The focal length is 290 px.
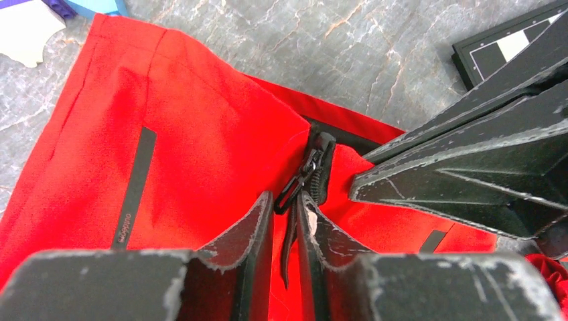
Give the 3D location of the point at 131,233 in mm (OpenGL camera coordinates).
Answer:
(-151, -69, -277)

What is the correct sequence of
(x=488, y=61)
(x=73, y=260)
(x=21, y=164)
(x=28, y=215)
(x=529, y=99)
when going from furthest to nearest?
(x=488, y=61), (x=21, y=164), (x=28, y=215), (x=529, y=99), (x=73, y=260)

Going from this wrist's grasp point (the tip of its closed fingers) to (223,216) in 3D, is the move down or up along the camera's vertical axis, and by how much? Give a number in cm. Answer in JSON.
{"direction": "down", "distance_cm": 3.1}

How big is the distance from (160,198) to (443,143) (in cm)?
24.8

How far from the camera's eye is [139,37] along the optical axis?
0.241 metres

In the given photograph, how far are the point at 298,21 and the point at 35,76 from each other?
0.280 metres

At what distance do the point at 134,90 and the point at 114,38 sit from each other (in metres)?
0.053

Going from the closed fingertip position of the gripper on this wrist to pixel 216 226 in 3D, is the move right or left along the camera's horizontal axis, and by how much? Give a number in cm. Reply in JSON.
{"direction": "left", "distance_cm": 6.5}

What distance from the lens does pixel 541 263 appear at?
30.1 cm

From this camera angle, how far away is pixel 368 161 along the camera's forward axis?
0.129 m

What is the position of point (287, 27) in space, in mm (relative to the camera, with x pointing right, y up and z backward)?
(-2, 149, -321)

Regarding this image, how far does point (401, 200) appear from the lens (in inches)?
5.19

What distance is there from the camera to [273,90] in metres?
0.310

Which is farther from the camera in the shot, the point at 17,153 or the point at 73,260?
the point at 17,153

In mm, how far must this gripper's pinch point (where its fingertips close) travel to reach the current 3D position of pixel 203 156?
129

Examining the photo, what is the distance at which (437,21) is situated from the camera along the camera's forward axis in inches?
13.26

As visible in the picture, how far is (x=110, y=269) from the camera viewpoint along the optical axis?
33 millimetres

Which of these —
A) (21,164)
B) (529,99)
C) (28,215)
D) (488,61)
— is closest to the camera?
(529,99)

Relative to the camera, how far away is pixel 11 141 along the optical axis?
286 millimetres

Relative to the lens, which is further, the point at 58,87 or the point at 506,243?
the point at 506,243

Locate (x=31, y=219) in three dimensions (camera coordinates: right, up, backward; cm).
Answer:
(-22.1, -5.0, -24.6)

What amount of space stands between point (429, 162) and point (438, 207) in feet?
0.101

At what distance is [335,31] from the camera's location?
0.325m

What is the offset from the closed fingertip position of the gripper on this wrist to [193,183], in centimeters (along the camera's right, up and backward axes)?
(-8.4, -0.2, -11.4)

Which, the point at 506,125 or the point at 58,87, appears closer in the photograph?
the point at 506,125

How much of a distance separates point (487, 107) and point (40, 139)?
341 millimetres

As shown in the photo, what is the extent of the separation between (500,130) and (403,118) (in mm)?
233
